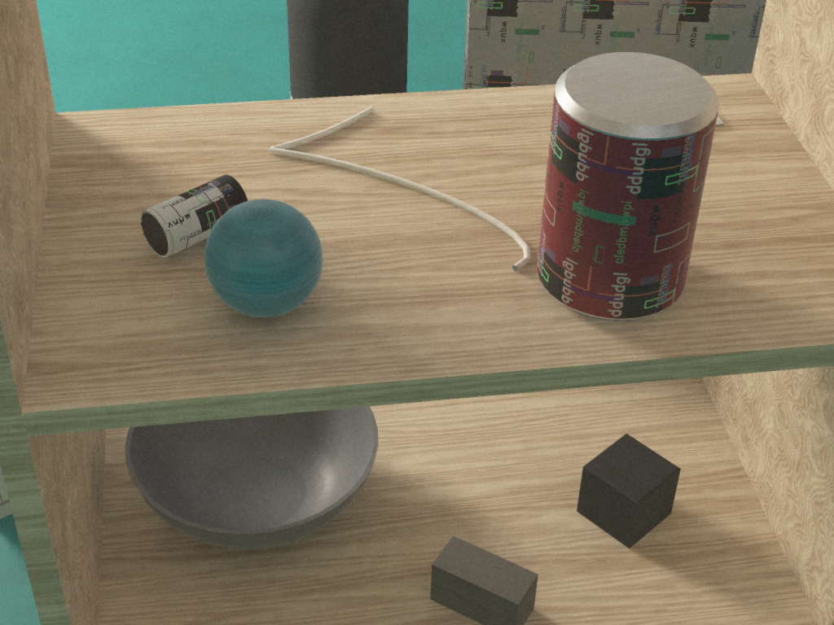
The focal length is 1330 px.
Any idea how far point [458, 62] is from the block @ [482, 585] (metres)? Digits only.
0.715
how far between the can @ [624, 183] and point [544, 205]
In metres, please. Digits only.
0.058
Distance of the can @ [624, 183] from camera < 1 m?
yes
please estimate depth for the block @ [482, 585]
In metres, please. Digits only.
0.779
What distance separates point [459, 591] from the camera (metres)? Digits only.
0.791
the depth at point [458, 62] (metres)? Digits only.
1.361
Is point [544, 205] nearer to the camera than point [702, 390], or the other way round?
point [544, 205]
